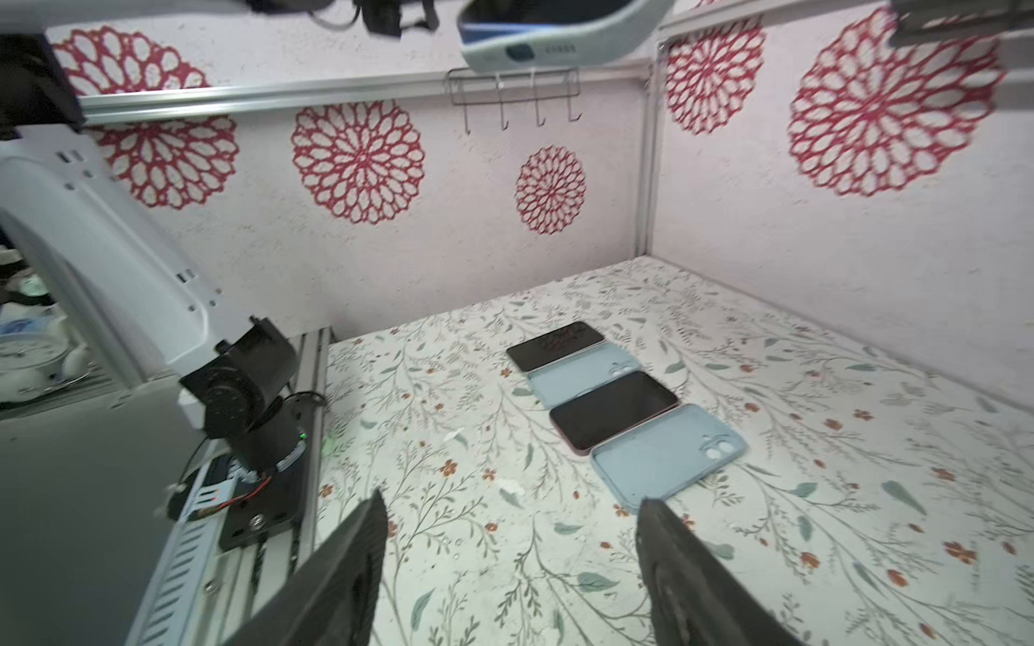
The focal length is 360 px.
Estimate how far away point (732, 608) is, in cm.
6.1
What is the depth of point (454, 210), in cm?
71.1
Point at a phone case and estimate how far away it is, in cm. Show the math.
Position in the image: (648, 463)
Endpoints: (651, 419), (686, 487)
Apparent span = √((686 - 651)² + (487 - 419)²) = 76 px
Physical span ≈ 7.8 cm
Distance from the camera = focal length · physical span / apparent span = 360 · 7.8 / 76 = 36.9 cm
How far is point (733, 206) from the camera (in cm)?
67.6
